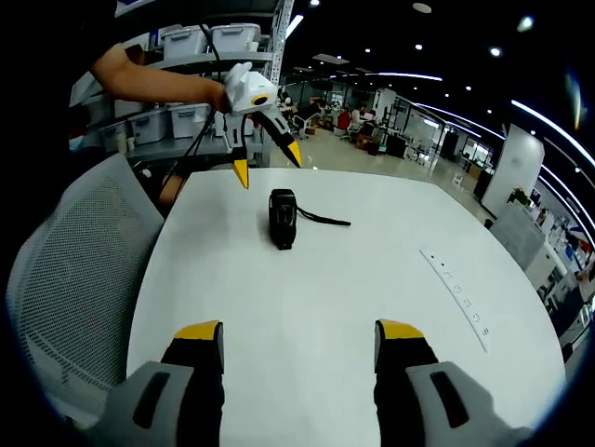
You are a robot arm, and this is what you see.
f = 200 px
real distance the surface at (203, 244) to the tape measure at (283, 217) - 15.9 cm
Euclidean distance the surface at (261, 322) to the surface at (406, 162) - 523.0 cm
farther-by the surface at (406, 162) vs the tape measure at (283, 217) - 395.4 cm
camera range to the surface at (259, 271) - 30.8 cm
camera-to-surface at (310, 380) distance - 18.4 cm
